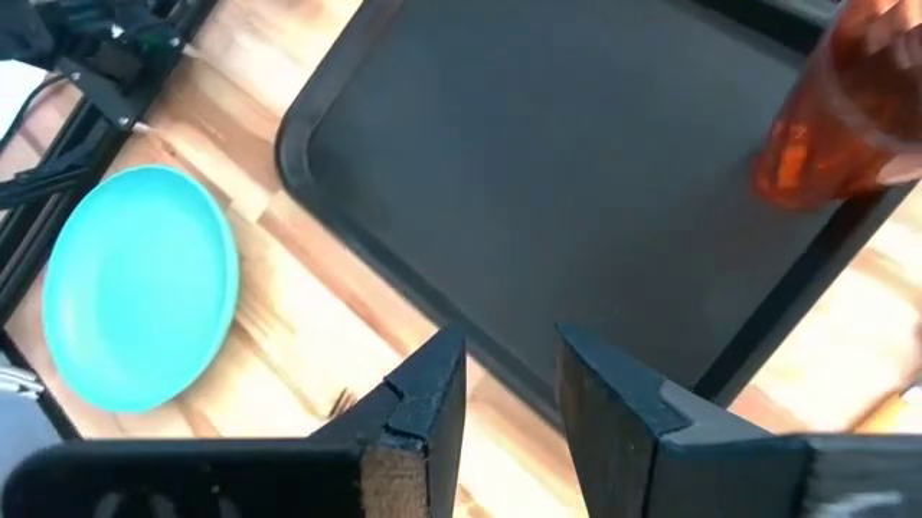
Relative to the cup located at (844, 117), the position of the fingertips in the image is lower.
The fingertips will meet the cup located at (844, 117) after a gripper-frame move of 15.0 cm right, 4.4 cm up and 11.2 cm forward.
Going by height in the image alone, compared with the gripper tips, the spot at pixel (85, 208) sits higher.
